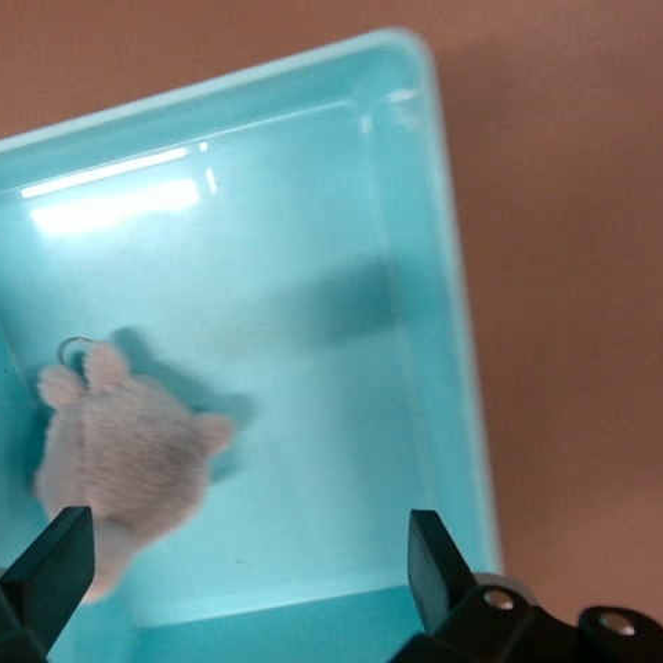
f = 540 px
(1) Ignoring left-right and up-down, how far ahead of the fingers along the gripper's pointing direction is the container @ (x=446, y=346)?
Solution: 5.6 centimetres
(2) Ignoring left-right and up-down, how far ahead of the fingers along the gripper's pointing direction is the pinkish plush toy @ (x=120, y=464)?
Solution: 8.9 centimetres
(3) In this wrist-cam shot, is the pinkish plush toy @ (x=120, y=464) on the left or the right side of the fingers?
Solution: Left
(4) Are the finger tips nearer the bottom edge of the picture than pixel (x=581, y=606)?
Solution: No
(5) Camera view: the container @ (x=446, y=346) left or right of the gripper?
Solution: Right
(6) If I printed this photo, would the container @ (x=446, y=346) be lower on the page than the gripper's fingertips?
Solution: No
